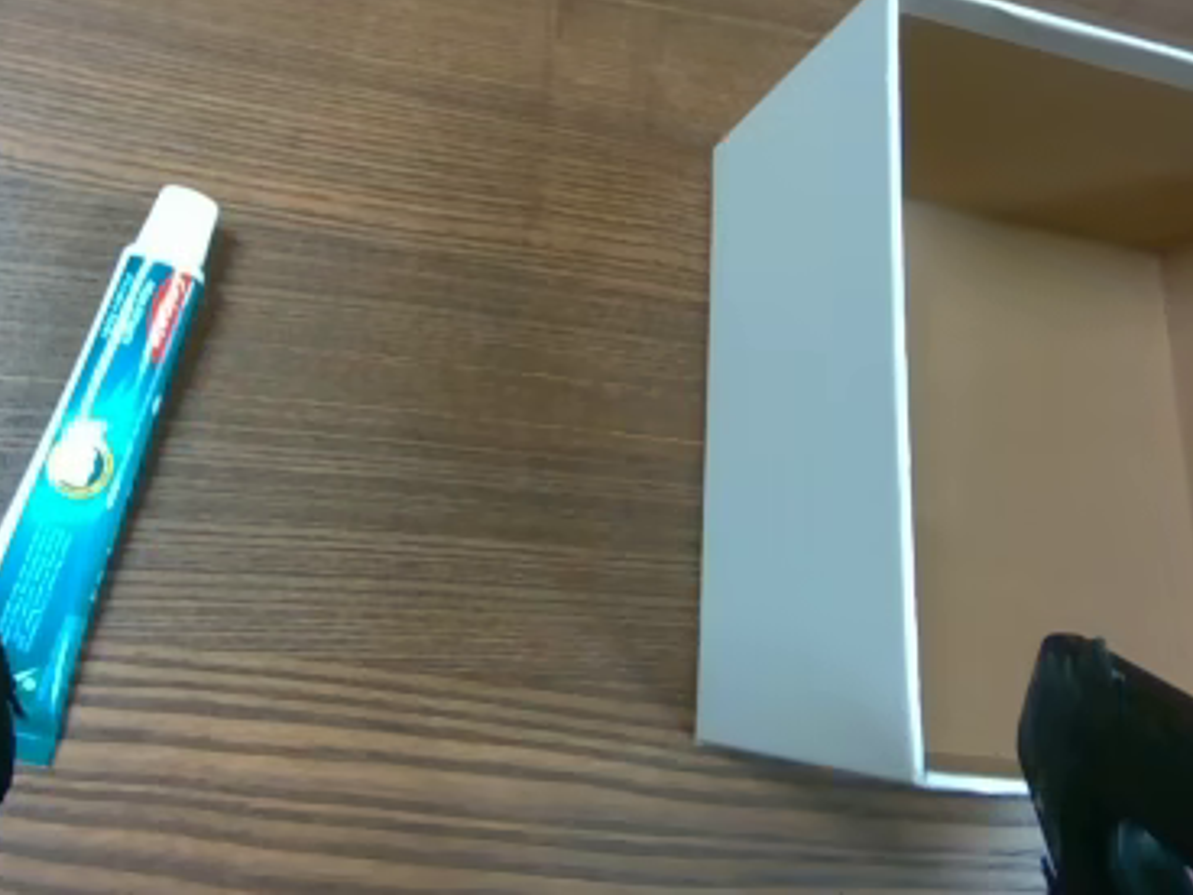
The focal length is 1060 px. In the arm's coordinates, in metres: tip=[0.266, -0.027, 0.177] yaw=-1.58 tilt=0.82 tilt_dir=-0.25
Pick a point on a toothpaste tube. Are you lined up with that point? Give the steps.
Toothpaste tube: at (27, 601)
Spot straight below the gripper: (327, 674)
Error right in the image ~ -0.072 m
Error up in the image ~ 0.015 m
Image right, in the arm's axes = (cos(yaw), sin(yaw)) = (cos(-1.58), sin(-1.58)) = (-0.009, -1.000)
Image up, in the arm's axes = (-sin(yaw), cos(yaw)) = (1.000, -0.009)
Move = error right * image right + error up * image up = -0.072 * (-0.009, -1.000) + 0.015 * (1.000, -0.009) = (0.016, 0.072) m
Target = tip + move = (0.266, -0.027) + (0.016, 0.072) = (0.282, 0.045) m
Length of the move = sqrt(0.016**2 + 0.072**2) = 0.074 m
Lined up (within 0.02 m)? 0.074 >= 0.02, so no
